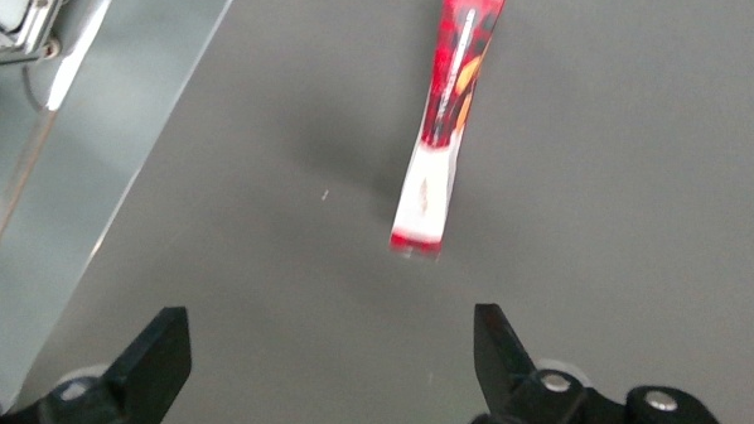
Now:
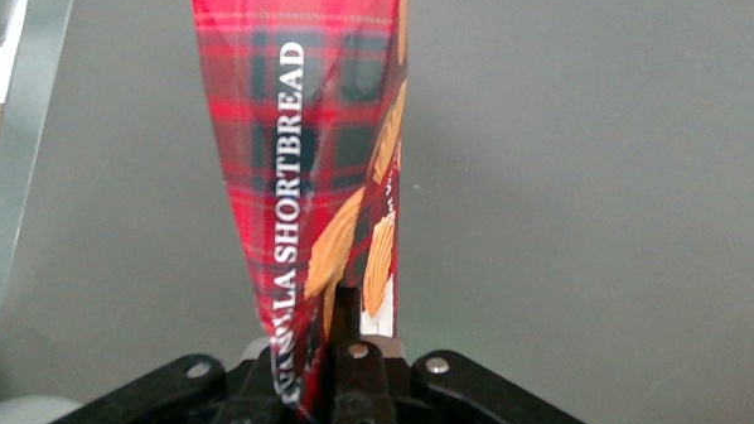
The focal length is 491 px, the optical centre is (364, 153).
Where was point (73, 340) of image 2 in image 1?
hidden
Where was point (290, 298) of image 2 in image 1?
moved
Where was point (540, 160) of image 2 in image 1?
[626, 313]
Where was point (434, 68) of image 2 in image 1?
[535, 206]
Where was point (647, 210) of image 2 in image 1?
[732, 383]
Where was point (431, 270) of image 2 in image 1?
hidden
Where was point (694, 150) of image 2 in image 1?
out of view
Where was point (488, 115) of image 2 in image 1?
[581, 260]
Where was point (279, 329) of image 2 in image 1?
moved
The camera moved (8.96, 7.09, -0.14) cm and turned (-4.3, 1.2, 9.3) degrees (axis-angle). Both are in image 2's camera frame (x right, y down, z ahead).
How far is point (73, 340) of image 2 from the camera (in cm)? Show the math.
Match in image 1: hidden, so can't triangulate
Estimated depth ≈ 63.9 cm
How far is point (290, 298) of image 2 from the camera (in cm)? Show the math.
Match in image 1: it moved, so can't triangulate
Estimated depth ≈ 10.0 cm
